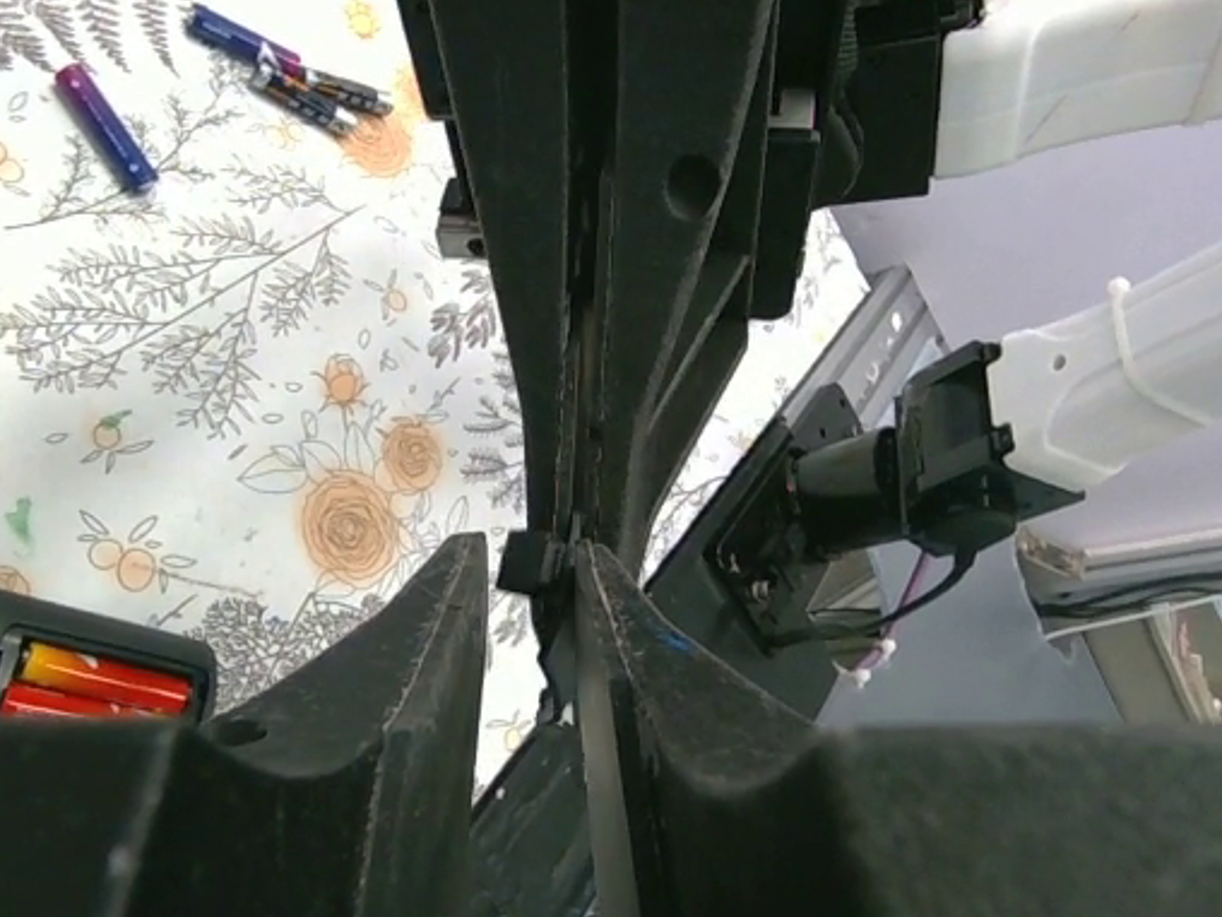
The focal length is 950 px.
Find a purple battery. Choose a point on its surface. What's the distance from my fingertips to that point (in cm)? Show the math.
Where the fingertips would meet: pixel (528, 561), depth ≈ 14.9 cm
Purple battery: pixel (82, 95), depth ≈ 30.1 cm
Ahead = object depth - fingertip depth = 30.1 - 14.9 = 15.2 cm
Right of the fingertips ≈ -14.5 cm
Down from the fingertips ≈ -13.1 cm
Distance = √(ahead² + right² + down²) = √(15.2² + (-14.5)² + (-13.1)²) = 24.8 cm
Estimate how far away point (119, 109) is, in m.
0.318
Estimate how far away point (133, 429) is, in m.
0.292
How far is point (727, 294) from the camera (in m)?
0.176
